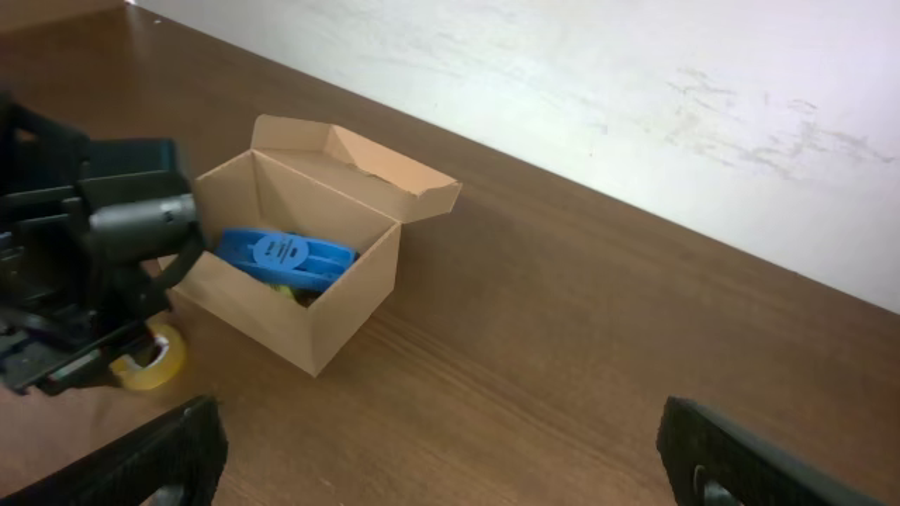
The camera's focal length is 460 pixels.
[request] What's the forward offset of the yellow tape roll located at (142, 378) from the fingertips along the tool axis?
[reply] 9.0 inches
[request] I'm aiming for the yellow tape roll located at (142, 378): left or right from here?
[reply] left
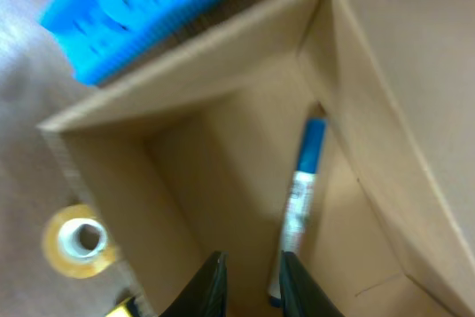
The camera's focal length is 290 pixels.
[request] What's the forward offset of the yellow tape roll located at (78, 261) from the fingertips along the tool axis?
[reply] 3.4 inches
[request] I'm aiming for the yellow tape roll located at (78, 261): left or right from here?
[reply] left
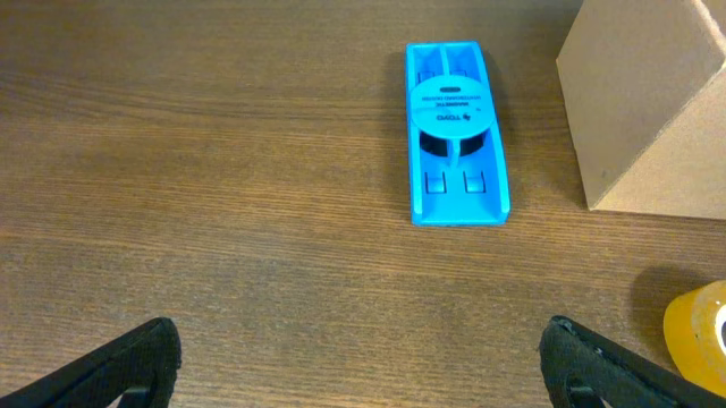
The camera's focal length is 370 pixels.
[request] What's the forward offset of the box located at (641, 60) from the fingertips along the tool axis?
[reply] 4.5 inches
[request] I'm aiming for the box located at (641, 60): left or right from here?
[reply] right
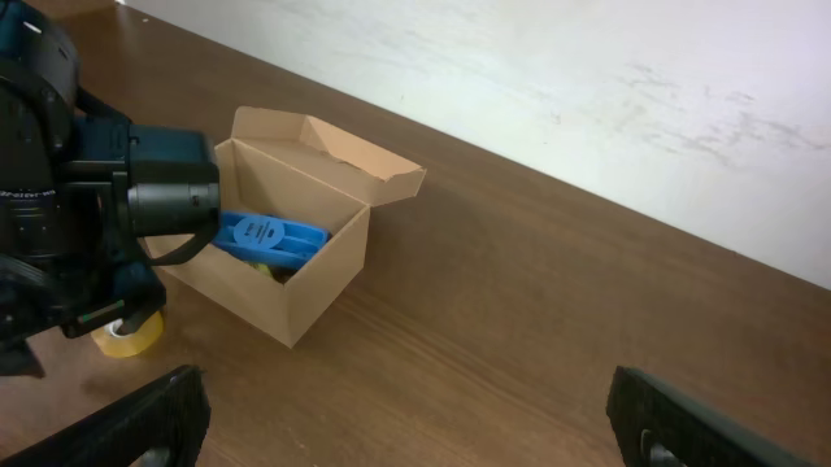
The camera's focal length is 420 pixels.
[request] What's the forward offset of the yellow tape roll located at (120, 345) from the fingertips along the tool axis?
[reply] 9.1 inches
[request] I'm aiming for the yellow tape roll located at (120, 345): left or right from here?
[reply] left
